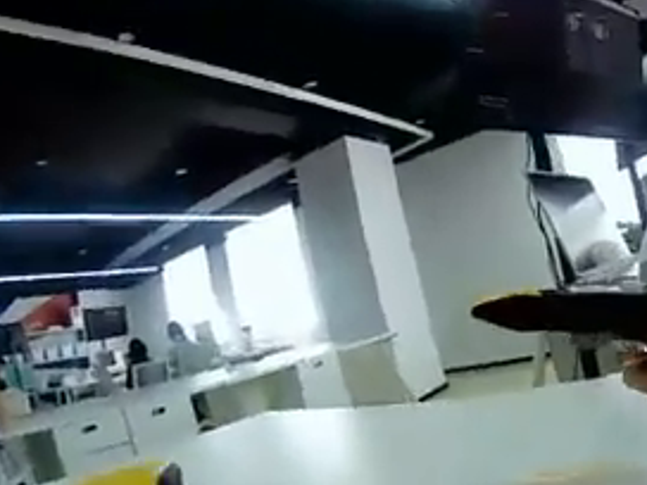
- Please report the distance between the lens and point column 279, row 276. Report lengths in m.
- 5.58 m
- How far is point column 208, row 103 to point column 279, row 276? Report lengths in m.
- 2.32 m
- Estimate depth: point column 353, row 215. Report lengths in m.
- 4.53 m
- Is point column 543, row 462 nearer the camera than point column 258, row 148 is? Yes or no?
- yes
